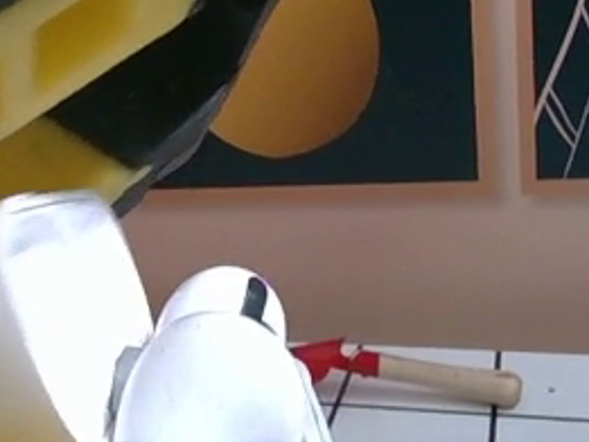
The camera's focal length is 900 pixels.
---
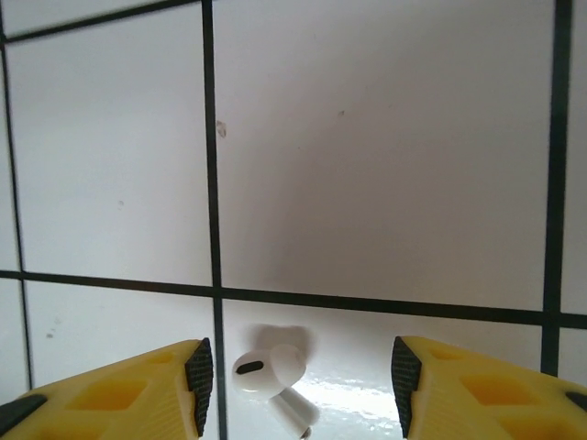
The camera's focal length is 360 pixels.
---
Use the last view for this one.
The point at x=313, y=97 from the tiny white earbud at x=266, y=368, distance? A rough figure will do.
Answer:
about 9 cm
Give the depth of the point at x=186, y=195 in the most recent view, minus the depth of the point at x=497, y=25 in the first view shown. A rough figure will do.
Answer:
-54 cm
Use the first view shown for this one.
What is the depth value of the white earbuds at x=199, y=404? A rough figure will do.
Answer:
about 7 cm
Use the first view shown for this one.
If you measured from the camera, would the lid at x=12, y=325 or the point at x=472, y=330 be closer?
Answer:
the lid at x=12, y=325
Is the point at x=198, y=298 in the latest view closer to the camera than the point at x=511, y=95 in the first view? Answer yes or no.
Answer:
yes
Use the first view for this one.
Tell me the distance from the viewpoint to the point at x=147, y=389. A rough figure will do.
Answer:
about 7 cm
